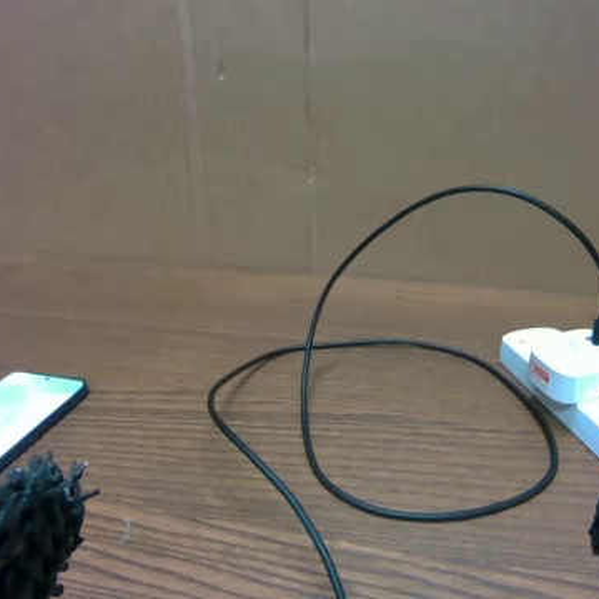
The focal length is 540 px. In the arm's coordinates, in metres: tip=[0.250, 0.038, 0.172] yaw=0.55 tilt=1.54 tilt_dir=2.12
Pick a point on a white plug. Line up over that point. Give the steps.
White plug: at (576, 373)
Where the gripper would land: below the picture
Gap right in the picture ≈ 0.152 m
Gap up in the picture ≈ 0.241 m
Picture right, in the arm's axes = (cos(yaw), sin(yaw)) = (cos(0.55), sin(0.55)) = (0.853, 0.523)
Picture up, in the arm's axes = (-sin(yaw), cos(yaw)) = (-0.523, 0.853)
Move = gap right × picture right + gap up × picture up = 0.152 × (0.853, 0.523) + 0.241 × (-0.523, 0.853) = (0.004, 0.285) m
Goal = tip + move = (0.250, 0.038) + (0.004, 0.285) = (0.254, 0.323) m
Distance to move = √(0.004² + 0.285²) = 0.285 m
Lined up before moving (within 0.02 m)? 0.285 ≥ 0.02, so no
